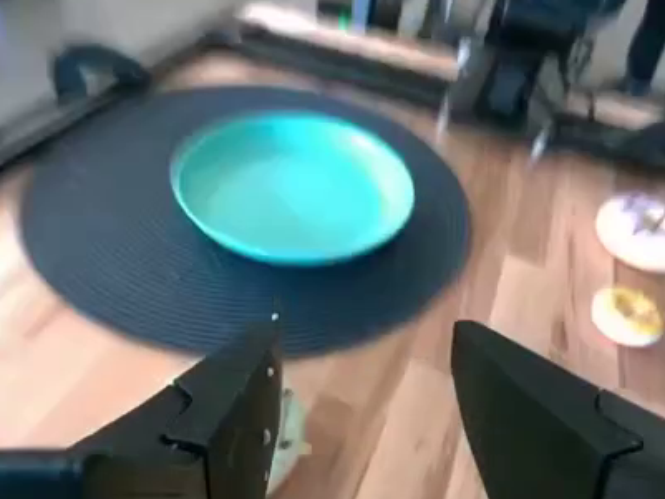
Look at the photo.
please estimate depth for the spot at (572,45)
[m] 0.535
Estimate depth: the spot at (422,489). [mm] 298
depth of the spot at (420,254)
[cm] 44.2
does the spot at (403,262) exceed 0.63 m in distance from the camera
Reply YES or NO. NO
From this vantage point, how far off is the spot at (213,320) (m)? 0.367
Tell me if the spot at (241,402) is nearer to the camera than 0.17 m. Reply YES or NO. YES
